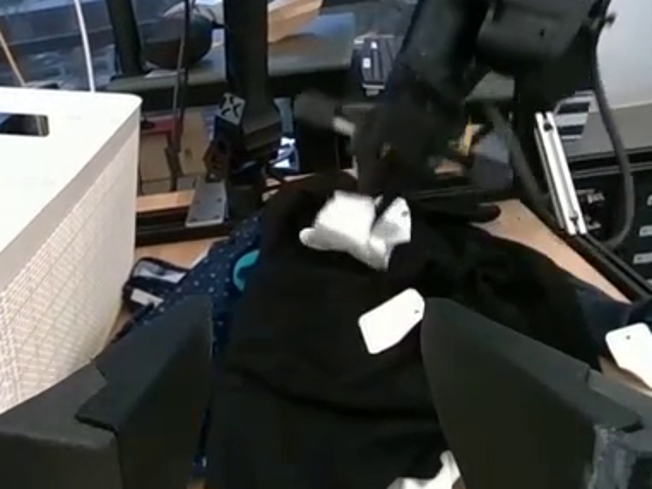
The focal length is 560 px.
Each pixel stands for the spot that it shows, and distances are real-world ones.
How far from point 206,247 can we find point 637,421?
71.3cm

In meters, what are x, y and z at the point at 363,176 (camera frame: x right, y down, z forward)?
(0.030, -0.058, 0.480)

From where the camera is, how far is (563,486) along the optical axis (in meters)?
0.07

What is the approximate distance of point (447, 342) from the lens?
0.305 ft

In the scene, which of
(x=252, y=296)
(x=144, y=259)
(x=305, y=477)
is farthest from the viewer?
(x=144, y=259)

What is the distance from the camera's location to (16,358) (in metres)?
0.31

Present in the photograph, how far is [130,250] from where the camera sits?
24.39 inches

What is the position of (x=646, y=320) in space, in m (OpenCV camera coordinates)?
(0.269, 0.064, 0.510)

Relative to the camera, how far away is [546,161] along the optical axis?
785 mm

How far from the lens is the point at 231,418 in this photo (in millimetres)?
387

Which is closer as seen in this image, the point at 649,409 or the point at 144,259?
the point at 649,409

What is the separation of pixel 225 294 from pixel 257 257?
6.0cm

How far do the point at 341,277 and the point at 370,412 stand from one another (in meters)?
0.14

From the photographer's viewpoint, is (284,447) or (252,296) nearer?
(284,447)

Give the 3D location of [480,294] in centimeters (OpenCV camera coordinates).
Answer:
(12.7, 4.2, 48.8)

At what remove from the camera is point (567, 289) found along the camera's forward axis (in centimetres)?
57.7

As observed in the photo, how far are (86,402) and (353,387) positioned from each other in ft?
1.21

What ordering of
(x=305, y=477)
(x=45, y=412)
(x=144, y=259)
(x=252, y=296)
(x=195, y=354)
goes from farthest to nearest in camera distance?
1. (x=144, y=259)
2. (x=252, y=296)
3. (x=305, y=477)
4. (x=195, y=354)
5. (x=45, y=412)

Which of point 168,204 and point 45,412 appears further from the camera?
point 168,204

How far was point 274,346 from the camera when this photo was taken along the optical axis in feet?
1.47

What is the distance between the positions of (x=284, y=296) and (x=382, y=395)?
0.441 feet

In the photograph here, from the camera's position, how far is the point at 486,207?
2.565 ft

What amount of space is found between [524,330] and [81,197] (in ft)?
1.29
